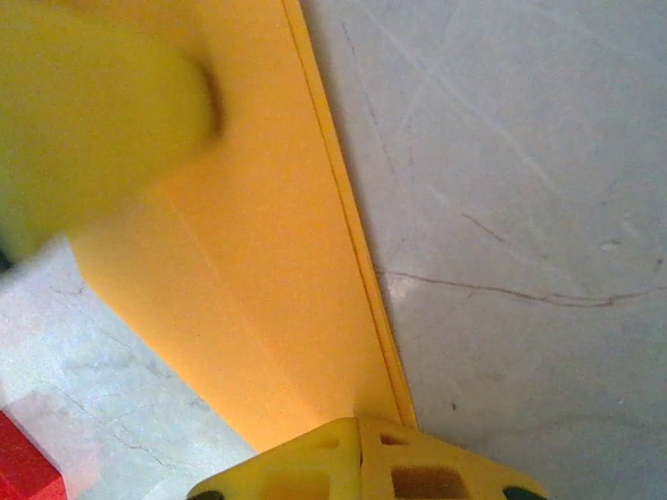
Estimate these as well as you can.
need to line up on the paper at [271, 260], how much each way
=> Left: 0.018 m / up: 0.037 m.
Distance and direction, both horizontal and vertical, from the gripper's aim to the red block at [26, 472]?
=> Left: 0.186 m / down: 0.135 m.
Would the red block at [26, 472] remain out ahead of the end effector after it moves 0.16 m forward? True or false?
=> False.
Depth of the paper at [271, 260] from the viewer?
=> Roughly 0.086 m.
